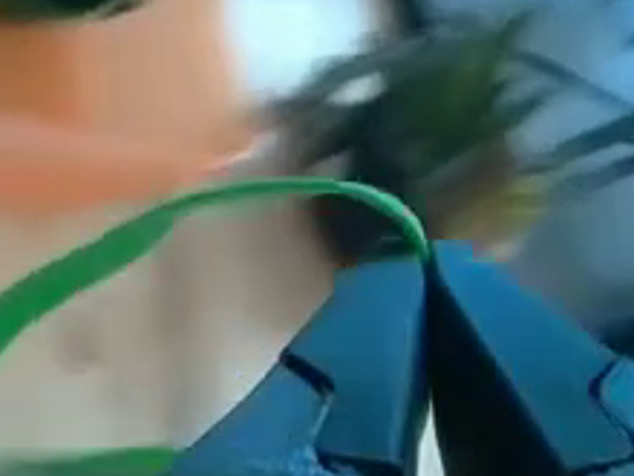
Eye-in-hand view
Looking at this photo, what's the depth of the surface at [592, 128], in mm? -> By my estimate, the surface at [592, 128] is 3341 mm from the camera.
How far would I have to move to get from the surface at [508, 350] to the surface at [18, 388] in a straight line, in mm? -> Between the surface at [508, 350] and the surface at [18, 388], the distance is 235 mm.
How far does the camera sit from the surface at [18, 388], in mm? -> The surface at [18, 388] appears at a camera distance of 287 mm.
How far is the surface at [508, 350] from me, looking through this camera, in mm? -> Seen from the camera, the surface at [508, 350] lies at a depth of 79 mm.
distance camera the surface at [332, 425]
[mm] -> The range from the camera to the surface at [332, 425] is 66 mm.
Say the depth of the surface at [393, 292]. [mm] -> The surface at [393, 292] sits 91 mm from the camera.
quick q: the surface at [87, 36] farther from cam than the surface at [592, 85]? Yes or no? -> no
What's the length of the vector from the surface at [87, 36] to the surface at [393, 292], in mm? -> Taking depth into account, the surface at [87, 36] and the surface at [393, 292] are 283 mm apart.
